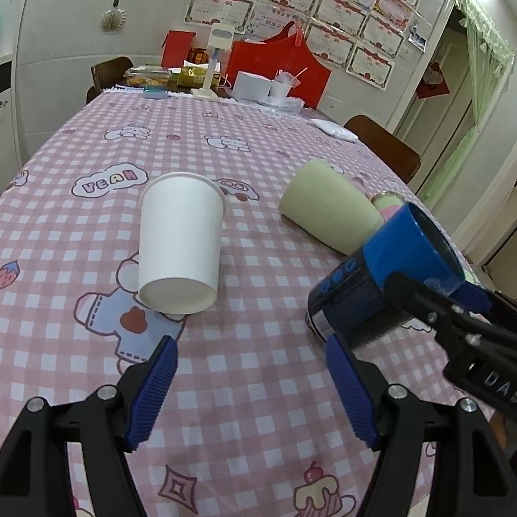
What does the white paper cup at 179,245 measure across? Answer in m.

Looks like 0.056 m.

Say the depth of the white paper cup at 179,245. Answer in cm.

16.0 cm, roughly.

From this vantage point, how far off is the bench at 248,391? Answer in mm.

Roughly 165 mm.

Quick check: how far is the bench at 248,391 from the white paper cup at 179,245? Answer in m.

I get 0.105 m.

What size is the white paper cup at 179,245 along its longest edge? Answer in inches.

4.2 in, roughly.

